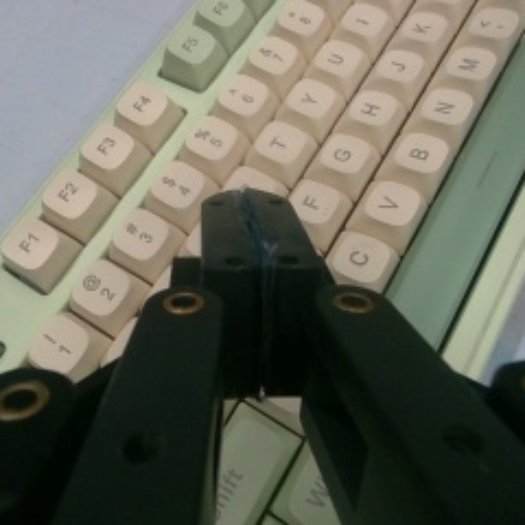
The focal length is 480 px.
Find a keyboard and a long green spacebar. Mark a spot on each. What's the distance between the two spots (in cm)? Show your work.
Keyboard: at (401, 112), depth ≈ 14.7 cm
Long green spacebar: at (427, 289), depth ≈ 12.2 cm
Difference in the image plane ≈ 5.4 cm
Depth difference = 14.7 - 12.2 = 2.5 cm
Distance = √(difference in the image plane² + depth difference²) = √(5.4² + 2.5²) = 6.0 cm
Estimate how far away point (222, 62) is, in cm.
16.5
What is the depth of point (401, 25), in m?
0.162
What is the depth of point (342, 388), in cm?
6.7
